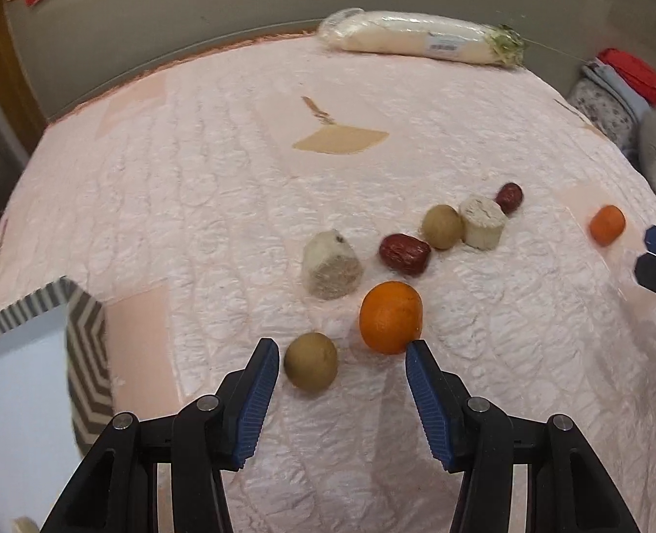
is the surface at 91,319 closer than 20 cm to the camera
yes
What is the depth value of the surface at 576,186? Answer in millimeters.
205 mm.
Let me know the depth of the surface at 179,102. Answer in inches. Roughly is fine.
11 in, roughly.
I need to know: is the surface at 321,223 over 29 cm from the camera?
no
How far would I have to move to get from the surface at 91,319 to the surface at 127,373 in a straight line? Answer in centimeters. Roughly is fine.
Around 4 cm, point to point.
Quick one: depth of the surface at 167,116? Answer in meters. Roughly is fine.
I'd estimate 0.26 m.
